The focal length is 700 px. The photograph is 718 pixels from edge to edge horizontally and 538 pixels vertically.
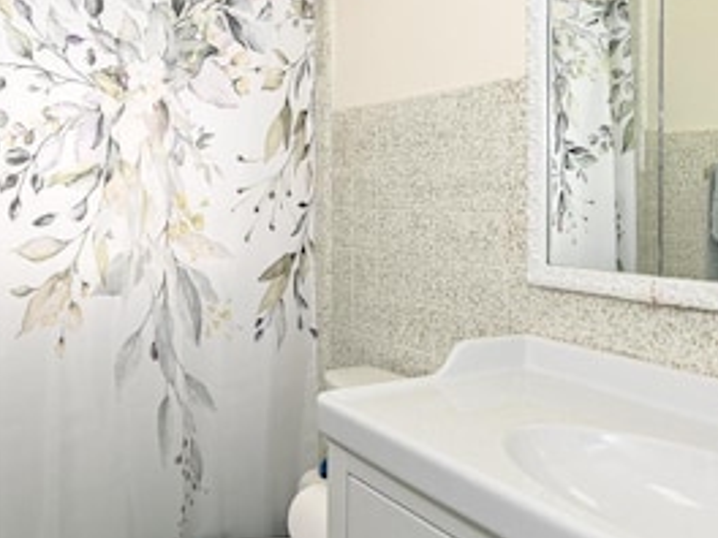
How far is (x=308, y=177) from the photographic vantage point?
197 cm

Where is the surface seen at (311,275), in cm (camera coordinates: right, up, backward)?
(-15, -1, -201)

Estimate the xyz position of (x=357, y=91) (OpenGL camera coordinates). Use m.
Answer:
(-0.01, 0.48, -1.85)

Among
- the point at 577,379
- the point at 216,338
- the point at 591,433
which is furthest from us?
the point at 216,338

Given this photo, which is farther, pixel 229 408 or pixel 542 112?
pixel 229 408

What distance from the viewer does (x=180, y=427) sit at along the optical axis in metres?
1.86

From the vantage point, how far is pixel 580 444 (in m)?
1.11

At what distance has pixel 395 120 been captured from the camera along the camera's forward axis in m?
1.72

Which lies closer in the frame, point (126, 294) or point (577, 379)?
point (577, 379)

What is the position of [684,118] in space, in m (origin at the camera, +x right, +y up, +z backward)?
(0.54, 0.26, -1.23)

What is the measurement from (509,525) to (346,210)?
1193mm

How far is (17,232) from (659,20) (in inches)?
55.3

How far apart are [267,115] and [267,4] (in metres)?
0.31

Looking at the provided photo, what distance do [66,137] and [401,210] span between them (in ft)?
2.72

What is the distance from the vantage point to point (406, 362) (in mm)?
1753

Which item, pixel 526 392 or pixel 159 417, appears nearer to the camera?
pixel 526 392

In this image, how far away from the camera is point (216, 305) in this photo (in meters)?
1.86

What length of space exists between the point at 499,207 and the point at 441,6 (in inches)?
19.2

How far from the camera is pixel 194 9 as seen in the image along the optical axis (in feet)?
5.68

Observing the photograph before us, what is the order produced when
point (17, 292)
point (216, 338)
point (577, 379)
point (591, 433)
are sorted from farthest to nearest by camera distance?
1. point (216, 338)
2. point (17, 292)
3. point (577, 379)
4. point (591, 433)

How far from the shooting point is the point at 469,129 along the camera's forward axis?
1532 millimetres

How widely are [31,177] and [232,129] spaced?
53 centimetres

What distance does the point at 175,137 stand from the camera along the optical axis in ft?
5.71
